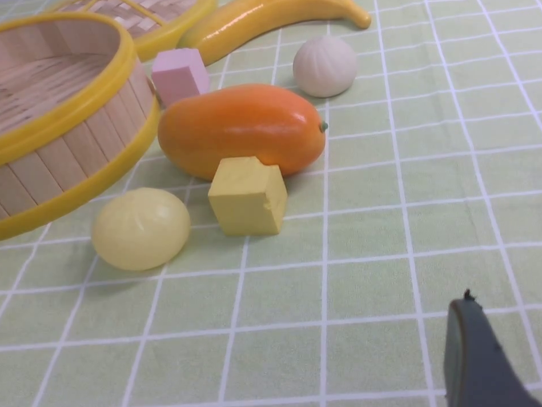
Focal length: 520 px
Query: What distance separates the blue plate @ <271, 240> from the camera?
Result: Not in the image
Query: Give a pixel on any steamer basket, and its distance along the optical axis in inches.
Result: <57, 163>, 14.3 in
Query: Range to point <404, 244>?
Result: 11.6 in
